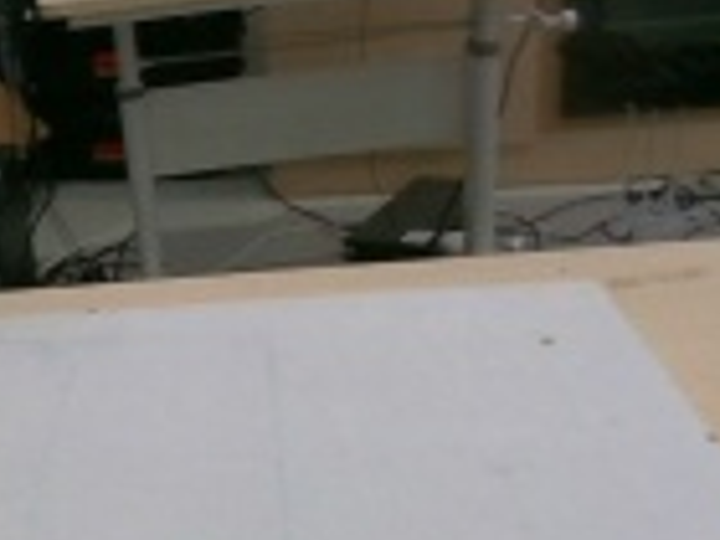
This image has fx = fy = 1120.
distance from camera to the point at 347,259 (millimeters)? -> 2369 mm
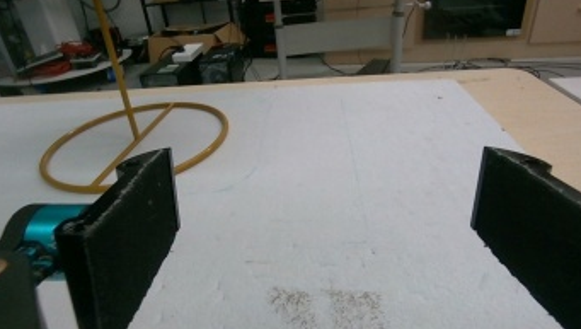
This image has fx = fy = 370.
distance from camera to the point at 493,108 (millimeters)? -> 372 mm
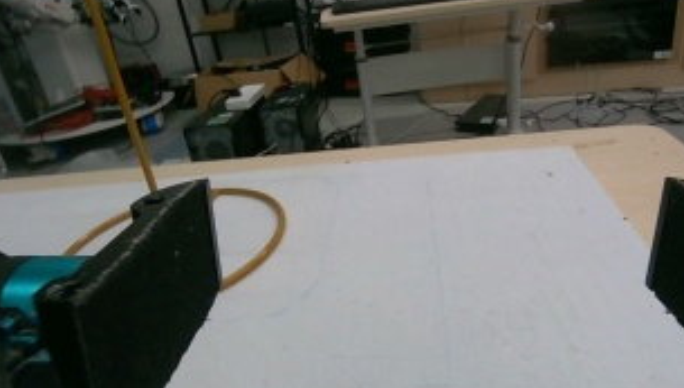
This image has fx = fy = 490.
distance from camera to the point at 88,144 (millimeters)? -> 2812 mm
